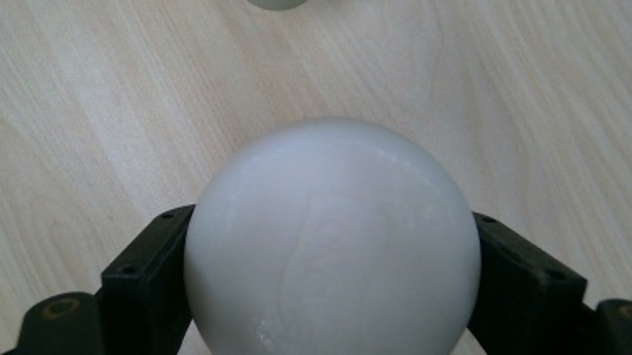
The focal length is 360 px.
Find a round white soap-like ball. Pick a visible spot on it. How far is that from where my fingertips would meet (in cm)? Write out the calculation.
Where the fingertips would meet: at (314, 221), depth ≈ 11.2 cm
Round white soap-like ball: at (333, 248), depth ≈ 6.8 cm
Ahead = object depth − fingertip depth = 6.8 − 11.2 = -4.4 cm
Right of the fingertips ≈ 0.0 cm
Down from the fingertips ≈ 0.2 cm
Distance = √(ahead² + right² + down²) = √((-4.4)² + 0.0² + 0.2²) = 4.4 cm
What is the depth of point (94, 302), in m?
0.07
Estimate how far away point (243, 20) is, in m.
0.15
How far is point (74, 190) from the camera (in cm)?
15.8
